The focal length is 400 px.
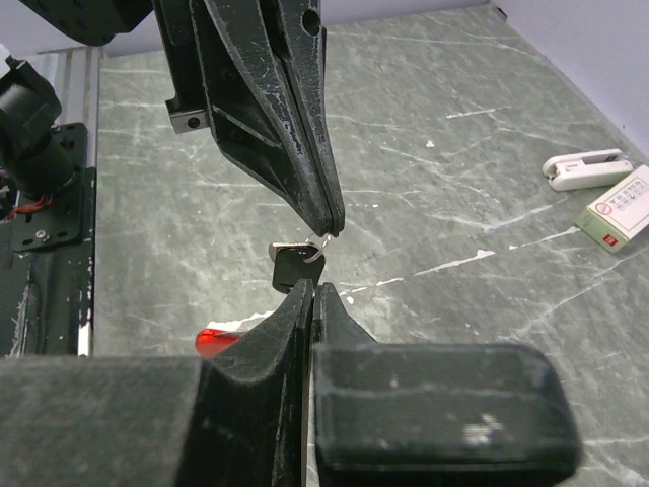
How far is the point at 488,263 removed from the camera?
1.460 ft

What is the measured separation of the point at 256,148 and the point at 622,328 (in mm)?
420

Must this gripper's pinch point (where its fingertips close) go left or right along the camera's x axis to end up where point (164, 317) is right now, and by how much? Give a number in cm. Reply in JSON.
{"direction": "left", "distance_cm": 16.6}

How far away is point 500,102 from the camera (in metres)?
0.599

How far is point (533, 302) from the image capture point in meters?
0.419

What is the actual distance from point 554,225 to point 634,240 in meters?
0.093

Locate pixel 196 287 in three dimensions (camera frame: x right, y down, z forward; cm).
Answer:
(-14.3, 4.9, 41.9)

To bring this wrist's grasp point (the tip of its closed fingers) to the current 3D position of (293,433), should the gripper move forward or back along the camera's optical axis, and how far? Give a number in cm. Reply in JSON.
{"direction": "back", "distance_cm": 8.0}

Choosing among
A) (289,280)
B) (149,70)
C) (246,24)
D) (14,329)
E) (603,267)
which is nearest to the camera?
(246,24)

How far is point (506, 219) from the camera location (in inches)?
18.84

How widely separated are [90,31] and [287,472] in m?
0.274

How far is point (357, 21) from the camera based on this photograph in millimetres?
714

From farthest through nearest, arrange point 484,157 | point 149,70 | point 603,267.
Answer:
point 149,70 > point 484,157 > point 603,267

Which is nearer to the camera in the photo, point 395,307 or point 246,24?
point 246,24

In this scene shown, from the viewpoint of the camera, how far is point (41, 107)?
39.6 cm

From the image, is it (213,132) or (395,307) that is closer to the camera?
(213,132)

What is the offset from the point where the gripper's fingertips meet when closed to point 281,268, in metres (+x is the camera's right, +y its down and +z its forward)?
(-0.019, -0.005, 0.026)

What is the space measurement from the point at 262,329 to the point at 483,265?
1.289 ft

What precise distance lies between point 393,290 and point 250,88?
0.310 metres

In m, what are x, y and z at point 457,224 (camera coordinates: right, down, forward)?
(0.149, -0.019, 0.473)

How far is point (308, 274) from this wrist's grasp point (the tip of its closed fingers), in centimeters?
2.5

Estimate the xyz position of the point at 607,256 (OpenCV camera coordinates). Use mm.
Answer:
(317, 18, 453)

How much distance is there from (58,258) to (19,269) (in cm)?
3.7

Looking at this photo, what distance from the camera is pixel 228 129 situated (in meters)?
0.192

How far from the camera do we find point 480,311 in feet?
1.353

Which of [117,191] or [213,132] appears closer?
[213,132]

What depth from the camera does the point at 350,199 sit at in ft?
1.604
